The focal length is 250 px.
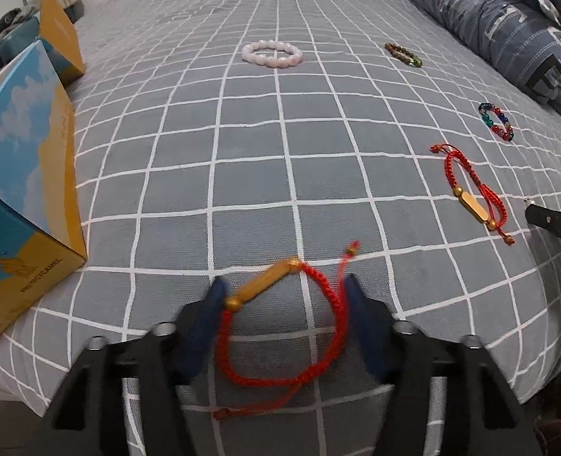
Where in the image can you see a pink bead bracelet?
(272, 65)

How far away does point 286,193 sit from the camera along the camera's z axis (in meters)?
0.146

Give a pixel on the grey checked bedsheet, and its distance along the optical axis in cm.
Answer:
[246, 168], 15.4 cm

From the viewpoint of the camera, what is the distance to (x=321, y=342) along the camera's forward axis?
104 millimetres

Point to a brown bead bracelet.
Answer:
(404,55)

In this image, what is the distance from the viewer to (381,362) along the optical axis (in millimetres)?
64

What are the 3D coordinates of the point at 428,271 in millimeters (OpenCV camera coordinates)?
(86, 26, 123)

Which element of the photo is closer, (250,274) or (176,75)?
(250,274)

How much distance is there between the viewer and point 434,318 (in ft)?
0.355

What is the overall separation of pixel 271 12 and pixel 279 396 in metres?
0.581

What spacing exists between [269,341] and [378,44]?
0.402 meters

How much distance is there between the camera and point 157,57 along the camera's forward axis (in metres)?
0.251

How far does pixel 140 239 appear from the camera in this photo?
5.18 inches

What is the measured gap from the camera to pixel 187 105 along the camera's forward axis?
0.184 m

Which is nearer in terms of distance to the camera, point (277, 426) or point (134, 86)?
point (277, 426)

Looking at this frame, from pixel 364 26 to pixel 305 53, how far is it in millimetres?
242

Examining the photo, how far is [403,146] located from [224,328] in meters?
0.175

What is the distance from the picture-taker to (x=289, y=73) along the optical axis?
0.209 meters

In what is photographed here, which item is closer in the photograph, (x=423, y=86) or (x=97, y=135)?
(x=97, y=135)

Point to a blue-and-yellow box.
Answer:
(18, 184)

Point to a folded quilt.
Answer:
[506, 24]

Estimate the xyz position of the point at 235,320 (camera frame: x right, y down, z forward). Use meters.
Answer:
(-0.021, 0.044, 0.109)

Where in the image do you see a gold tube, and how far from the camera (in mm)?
(264,286), 117 mm
